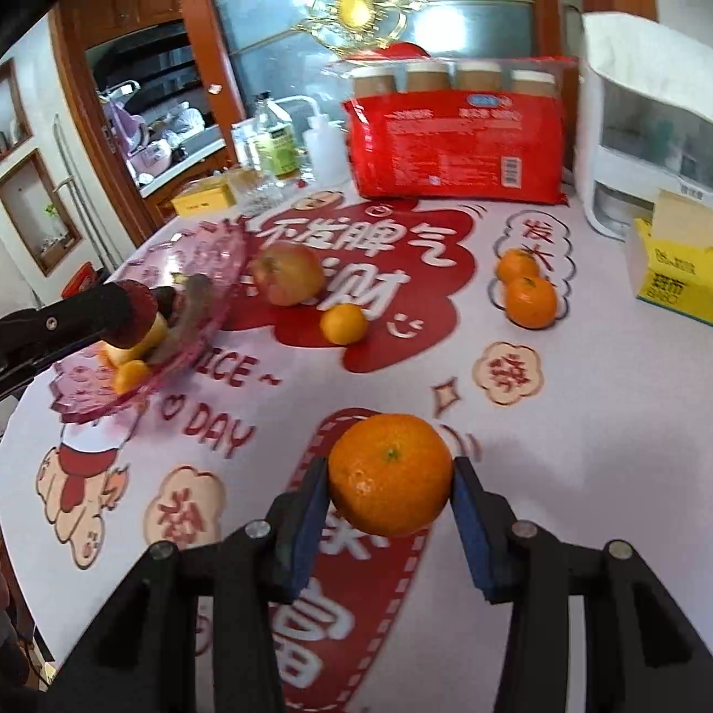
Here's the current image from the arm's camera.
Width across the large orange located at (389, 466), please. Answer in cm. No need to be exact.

4 centimeters

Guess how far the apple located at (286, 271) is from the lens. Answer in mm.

270 millimeters

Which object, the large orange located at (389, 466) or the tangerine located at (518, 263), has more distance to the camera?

The tangerine

